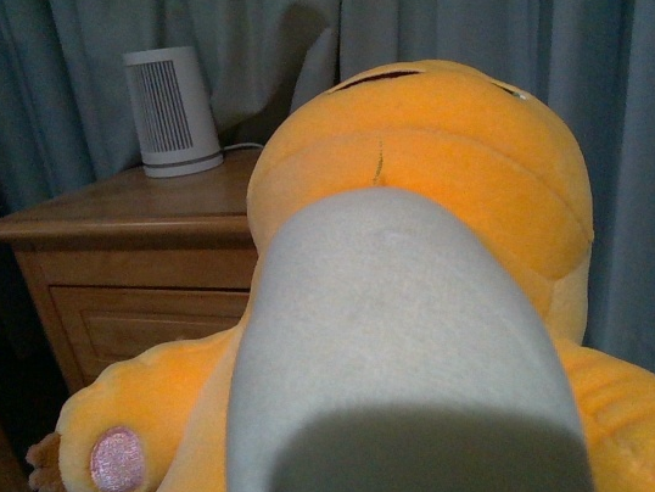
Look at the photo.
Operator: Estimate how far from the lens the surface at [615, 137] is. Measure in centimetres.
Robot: Approximately 66.4 centimetres
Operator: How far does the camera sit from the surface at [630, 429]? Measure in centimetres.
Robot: Approximately 8.5 centimetres
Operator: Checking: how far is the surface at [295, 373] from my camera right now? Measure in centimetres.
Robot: Approximately 8.8 centimetres
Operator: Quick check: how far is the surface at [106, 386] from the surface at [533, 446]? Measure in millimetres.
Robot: Approximately 94 millimetres
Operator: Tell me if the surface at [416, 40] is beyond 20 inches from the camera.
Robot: Yes
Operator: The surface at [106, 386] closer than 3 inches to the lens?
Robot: No
